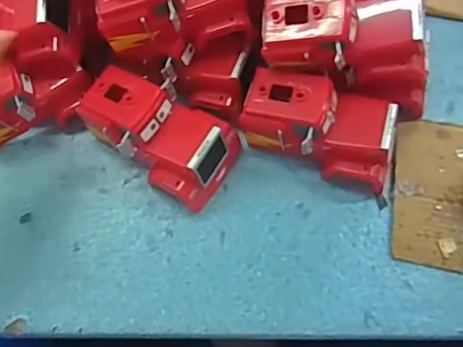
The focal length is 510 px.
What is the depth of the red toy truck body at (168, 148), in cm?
41.4
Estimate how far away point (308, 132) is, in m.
0.379
